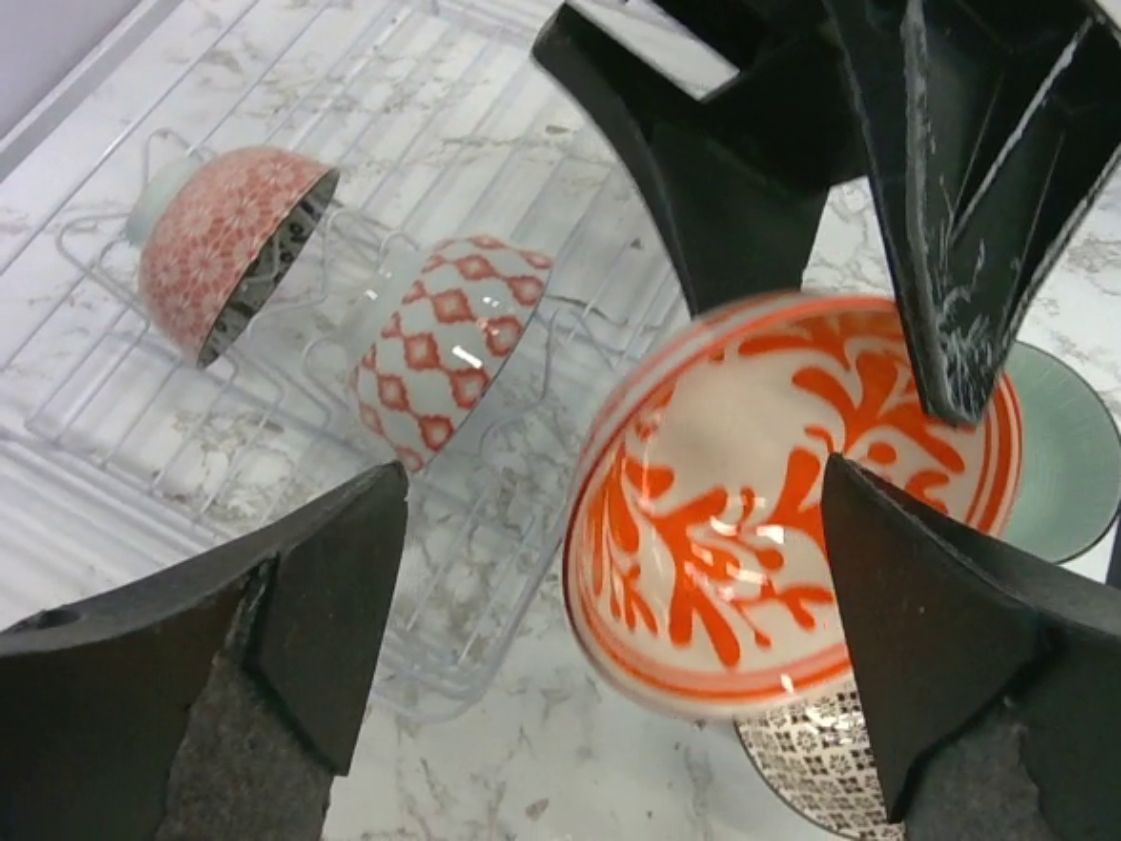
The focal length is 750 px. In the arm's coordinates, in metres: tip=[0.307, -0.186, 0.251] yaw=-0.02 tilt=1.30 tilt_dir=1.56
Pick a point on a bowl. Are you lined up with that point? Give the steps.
Bowl: pixel (429, 330)
Where the gripper would land, going straight down: (619, 522)
Gap right in the picture ≈ -0.075 m
Gap up in the picture ≈ 0.091 m
Picture right, in the arm's axes = (cos(yaw), sin(yaw)) = (cos(-0.02), sin(-0.02)) = (1.000, -0.020)
Picture up, in the arm's axes = (-sin(yaw), cos(yaw)) = (0.020, 1.000)
Move = gap right × picture right + gap up × picture up = -0.075 × (1.000, -0.020) + 0.091 × (0.020, 1.000) = (-0.073, 0.092) m
Goal = tip + move = (0.307, -0.186) + (-0.073, 0.092) = (0.234, -0.094) m
Distance to move = √((-0.073)² + 0.092²) = 0.117 m
Lined up (within 0.02 m)? 0.117 ≥ 0.02, so no
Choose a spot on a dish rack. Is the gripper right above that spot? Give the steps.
Dish rack: pixel (387, 69)
Where the gripper would land, going straight down: (619, 522)
Gap right in the picture ≈ -0.165 m
Gap up in the picture ≈ 0.356 m
Picture right, in the arm's axes = (cos(yaw), sin(yaw)) = (cos(-0.02), sin(-0.02)) = (1.000, -0.020)
Picture up, in the arm's axes = (-sin(yaw), cos(yaw)) = (0.020, 1.000)
Move = gap right × picture right + gap up × picture up = -0.165 × (1.000, -0.020) + 0.356 × (0.020, 1.000) = (-0.158, 0.359) m
Goal = tip + move = (0.307, -0.186) + (-0.158, 0.359) = (0.149, 0.173) m
Distance to move = √((-0.158)² + 0.359²) = 0.392 m
Lined up (within 0.02 m)? 0.392 ≥ 0.02, so no
